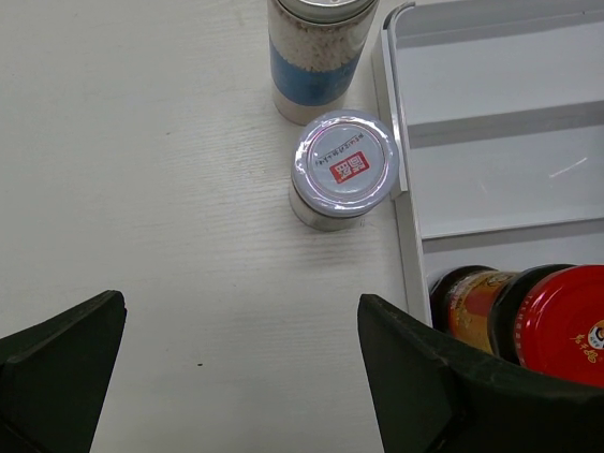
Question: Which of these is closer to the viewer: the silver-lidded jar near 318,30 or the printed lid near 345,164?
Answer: the silver-lidded jar

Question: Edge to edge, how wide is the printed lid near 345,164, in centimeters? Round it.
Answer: The printed lid near 345,164: about 6 cm.

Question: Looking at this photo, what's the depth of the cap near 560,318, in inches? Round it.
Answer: Approximately 7 in.

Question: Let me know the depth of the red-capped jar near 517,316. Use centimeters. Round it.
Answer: Maybe 19 cm.

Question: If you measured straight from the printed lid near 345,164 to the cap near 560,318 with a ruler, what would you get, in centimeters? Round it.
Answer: My estimate is 13 cm.

